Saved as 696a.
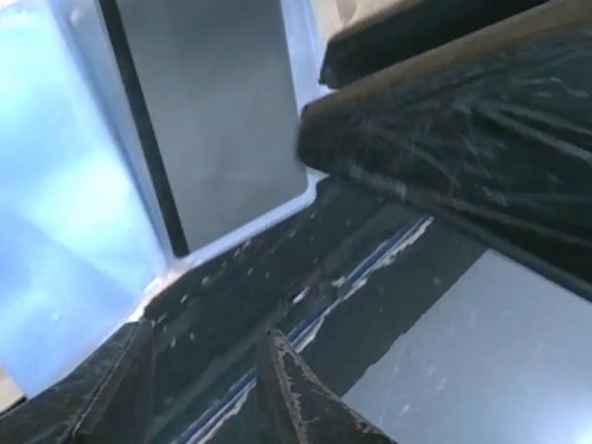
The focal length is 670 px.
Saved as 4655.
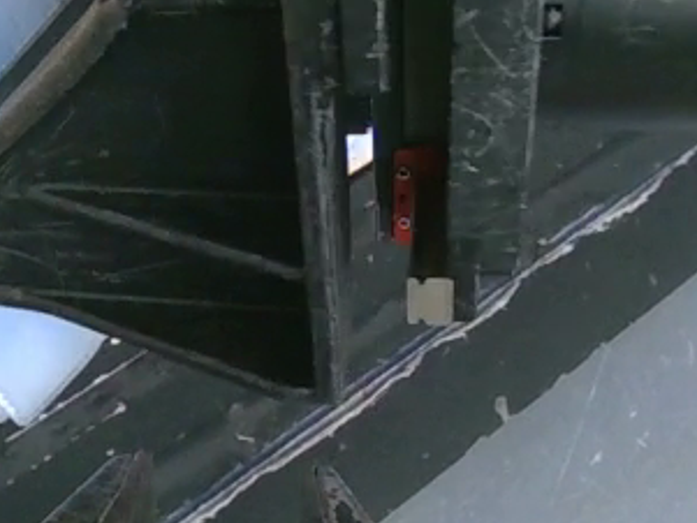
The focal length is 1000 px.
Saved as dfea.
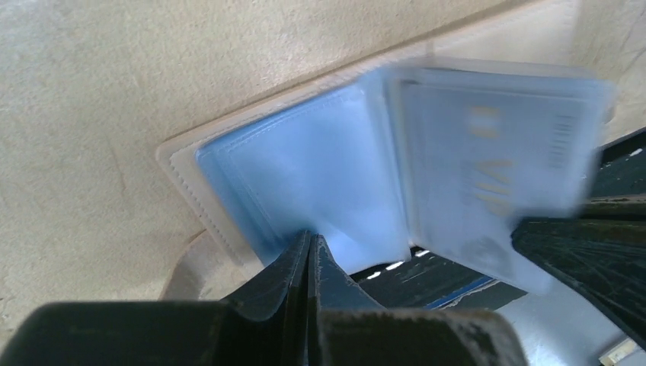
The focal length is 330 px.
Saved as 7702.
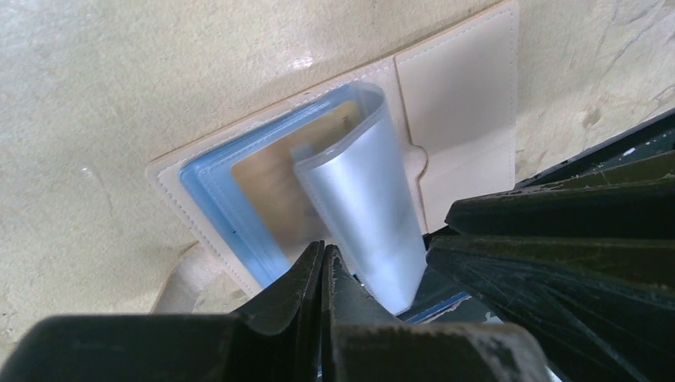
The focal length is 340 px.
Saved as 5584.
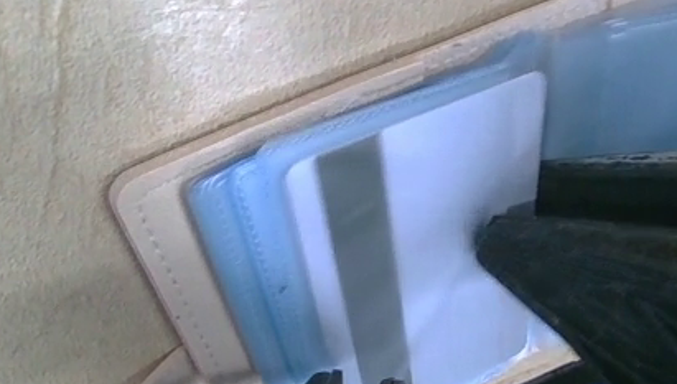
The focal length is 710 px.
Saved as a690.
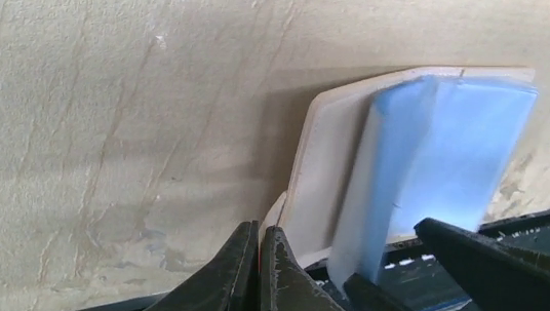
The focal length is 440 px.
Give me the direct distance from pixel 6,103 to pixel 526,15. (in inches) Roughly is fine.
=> 9
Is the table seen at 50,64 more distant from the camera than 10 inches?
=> No
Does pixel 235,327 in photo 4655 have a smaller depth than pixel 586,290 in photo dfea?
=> No
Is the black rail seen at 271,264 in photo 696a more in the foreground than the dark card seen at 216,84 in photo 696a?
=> No
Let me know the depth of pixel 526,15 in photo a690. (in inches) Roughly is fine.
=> 8
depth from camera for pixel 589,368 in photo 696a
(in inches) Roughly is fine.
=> 19
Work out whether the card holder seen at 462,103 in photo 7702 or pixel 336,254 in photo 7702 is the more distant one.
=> card holder seen at 462,103 in photo 7702
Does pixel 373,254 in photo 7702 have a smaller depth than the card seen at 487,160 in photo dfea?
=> No
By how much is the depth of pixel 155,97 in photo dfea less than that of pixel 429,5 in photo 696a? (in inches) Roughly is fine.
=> 2
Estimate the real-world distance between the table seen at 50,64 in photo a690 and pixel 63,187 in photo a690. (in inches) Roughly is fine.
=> 2
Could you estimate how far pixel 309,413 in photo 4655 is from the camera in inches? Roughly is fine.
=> 11
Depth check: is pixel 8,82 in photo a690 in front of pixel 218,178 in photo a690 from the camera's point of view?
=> Yes
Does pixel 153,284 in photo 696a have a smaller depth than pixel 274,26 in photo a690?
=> No
